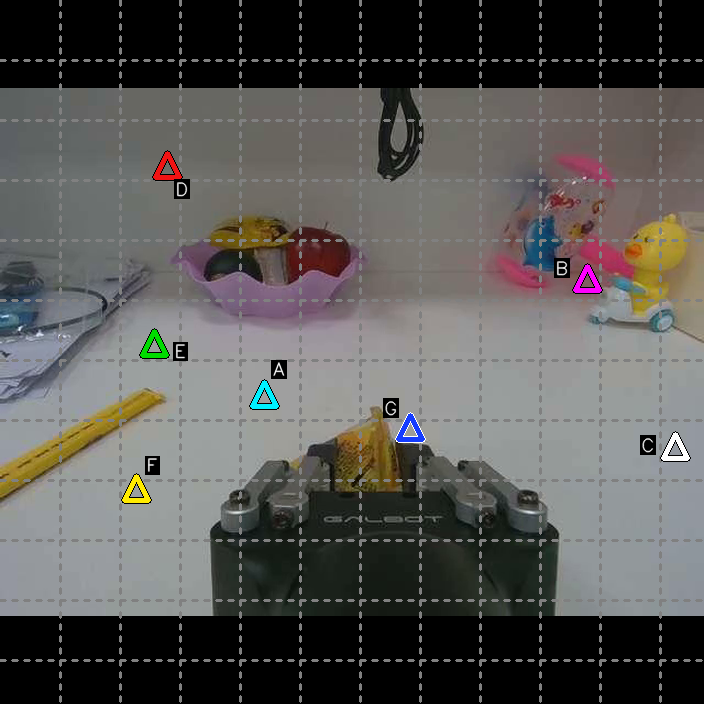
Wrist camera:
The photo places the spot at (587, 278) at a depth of 25.8 in.
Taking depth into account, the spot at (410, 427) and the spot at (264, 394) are 4.6 in apart.
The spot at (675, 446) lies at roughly 11.9 in from the camera.
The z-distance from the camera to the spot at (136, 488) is 9.8 in.
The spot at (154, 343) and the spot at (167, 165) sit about 10.6 in from each other.
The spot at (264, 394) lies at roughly 13.4 in from the camera.
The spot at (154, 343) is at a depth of 15.9 in.
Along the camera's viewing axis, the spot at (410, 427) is 12.2 in out.
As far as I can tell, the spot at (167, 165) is 21.3 in from the camera.
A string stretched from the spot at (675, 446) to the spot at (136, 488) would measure 14.1 in.
